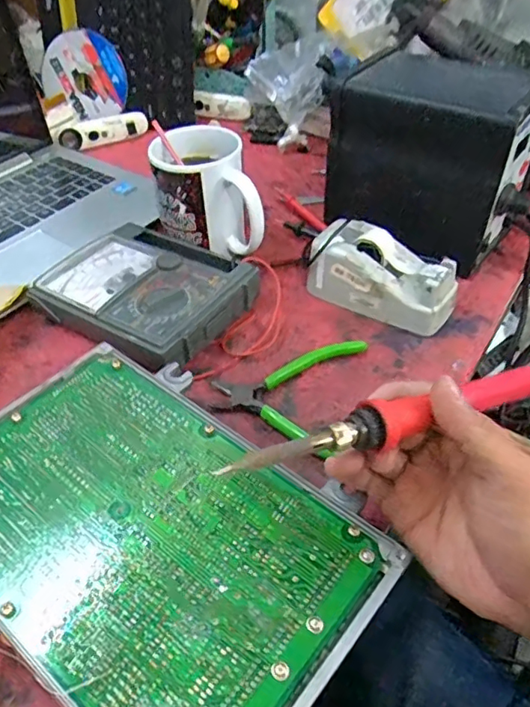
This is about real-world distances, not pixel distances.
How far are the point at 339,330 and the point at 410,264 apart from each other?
2.98 inches

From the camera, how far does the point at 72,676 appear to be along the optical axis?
0.238 metres

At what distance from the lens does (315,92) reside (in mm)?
663

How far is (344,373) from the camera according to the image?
418mm

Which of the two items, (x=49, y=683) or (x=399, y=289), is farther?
(x=399, y=289)

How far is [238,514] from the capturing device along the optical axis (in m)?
0.301

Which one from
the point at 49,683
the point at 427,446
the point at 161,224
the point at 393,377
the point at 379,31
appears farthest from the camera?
the point at 379,31

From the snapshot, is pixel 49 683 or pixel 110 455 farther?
pixel 110 455

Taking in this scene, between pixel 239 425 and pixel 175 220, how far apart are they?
0.211 meters

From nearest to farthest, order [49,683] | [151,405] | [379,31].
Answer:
[49,683]
[151,405]
[379,31]

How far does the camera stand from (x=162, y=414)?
13.70 inches

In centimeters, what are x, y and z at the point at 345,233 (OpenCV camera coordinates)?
(6.5, -9.7, 46.9)

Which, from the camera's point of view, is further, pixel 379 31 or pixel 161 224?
pixel 379 31

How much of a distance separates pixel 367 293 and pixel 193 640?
0.958ft

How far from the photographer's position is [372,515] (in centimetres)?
30.7

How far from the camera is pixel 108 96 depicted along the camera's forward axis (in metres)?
0.729

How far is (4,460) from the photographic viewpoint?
1.050ft

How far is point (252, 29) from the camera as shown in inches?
28.60

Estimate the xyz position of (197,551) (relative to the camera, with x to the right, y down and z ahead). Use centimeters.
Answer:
(-3.6, 10.5, 28.4)

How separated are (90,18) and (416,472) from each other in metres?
0.682

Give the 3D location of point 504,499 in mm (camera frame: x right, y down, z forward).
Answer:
(108, 67, 254)

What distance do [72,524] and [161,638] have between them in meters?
0.079

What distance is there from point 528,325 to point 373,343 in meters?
0.295
